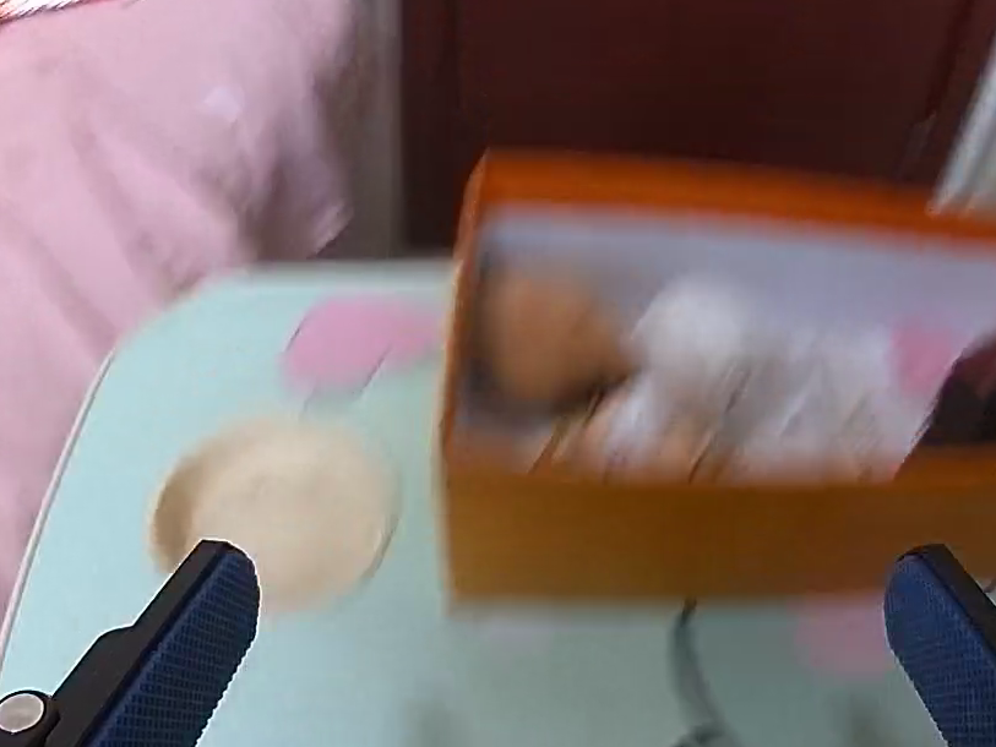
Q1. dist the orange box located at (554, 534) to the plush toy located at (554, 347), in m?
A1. 0.079 m

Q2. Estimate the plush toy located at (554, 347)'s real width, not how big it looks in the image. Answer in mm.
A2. 45 mm

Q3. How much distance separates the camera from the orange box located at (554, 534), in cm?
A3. 17.2 cm

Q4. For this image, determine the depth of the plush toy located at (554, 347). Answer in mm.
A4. 238 mm

